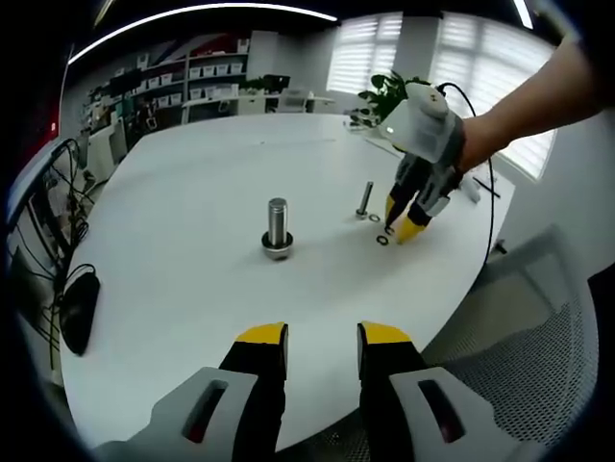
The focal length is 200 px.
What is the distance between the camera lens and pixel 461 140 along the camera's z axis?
0.530 feet

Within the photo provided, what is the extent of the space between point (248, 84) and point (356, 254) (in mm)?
3652

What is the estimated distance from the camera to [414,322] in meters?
0.185

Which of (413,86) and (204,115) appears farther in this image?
(204,115)

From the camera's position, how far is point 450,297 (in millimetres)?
212

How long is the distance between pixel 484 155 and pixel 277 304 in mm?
287

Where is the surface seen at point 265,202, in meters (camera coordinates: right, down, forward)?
(-0.084, -0.050, 0.310)

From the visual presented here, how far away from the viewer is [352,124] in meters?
0.789

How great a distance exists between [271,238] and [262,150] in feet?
1.204

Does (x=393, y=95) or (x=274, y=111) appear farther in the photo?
(x=274, y=111)

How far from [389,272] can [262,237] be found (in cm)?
15.7

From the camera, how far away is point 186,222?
0.251 meters

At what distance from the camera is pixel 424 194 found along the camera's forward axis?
22.2cm

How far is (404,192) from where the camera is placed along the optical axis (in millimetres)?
264

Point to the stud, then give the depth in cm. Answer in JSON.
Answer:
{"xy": [277, 227], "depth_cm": 20.7}

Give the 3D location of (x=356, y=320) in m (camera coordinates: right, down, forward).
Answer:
(0.036, 0.084, 0.183)

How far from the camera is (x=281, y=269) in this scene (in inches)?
8.65

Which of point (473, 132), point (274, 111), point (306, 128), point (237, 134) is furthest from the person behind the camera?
point (274, 111)
